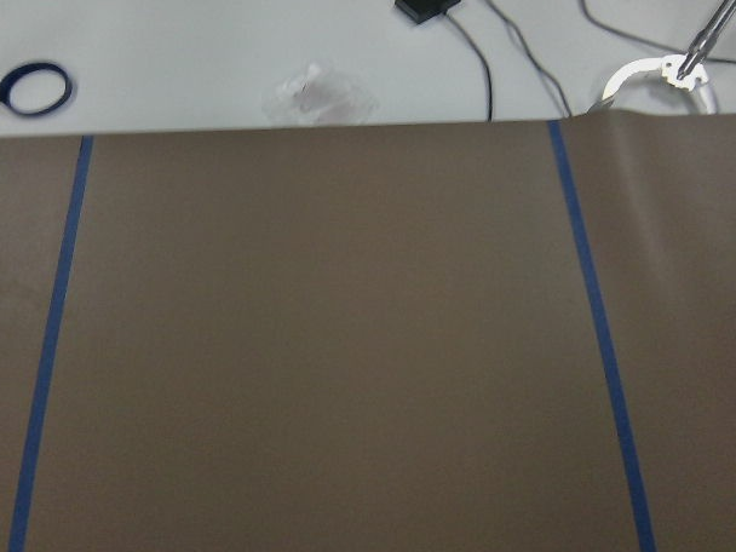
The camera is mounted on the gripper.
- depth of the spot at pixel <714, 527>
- 367 mm
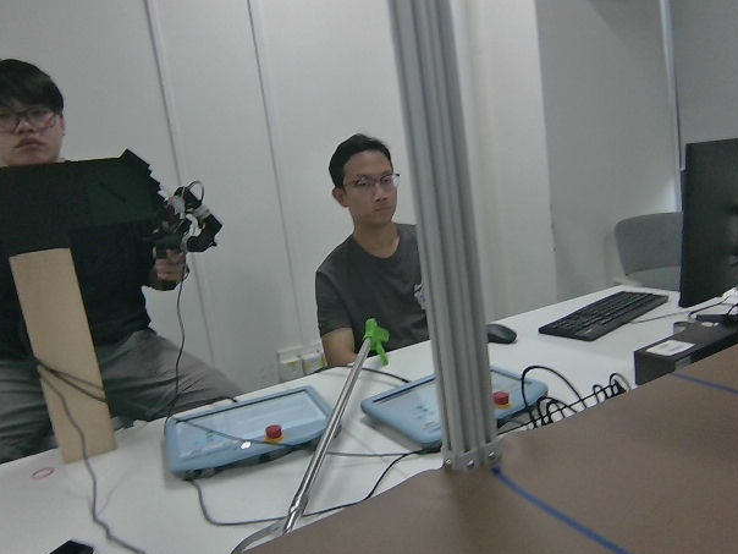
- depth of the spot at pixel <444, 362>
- 582 mm
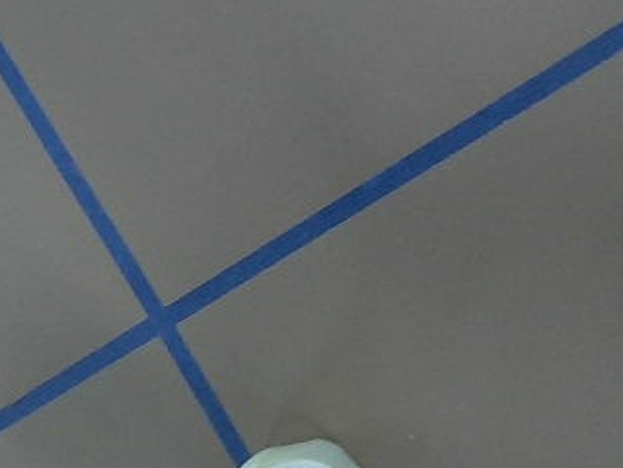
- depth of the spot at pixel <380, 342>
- 416 mm
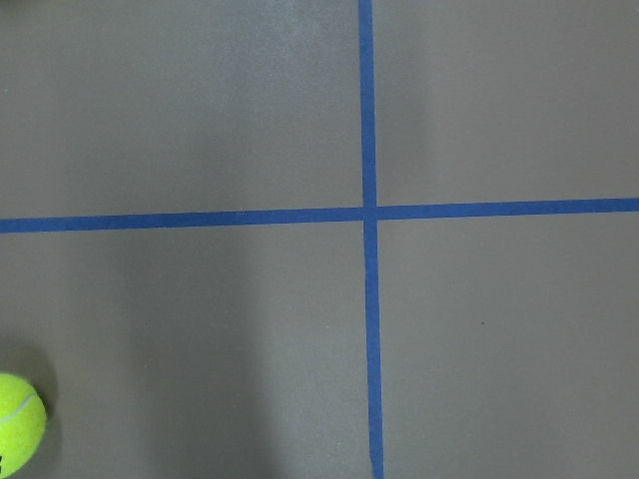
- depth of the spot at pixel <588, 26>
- 342 mm
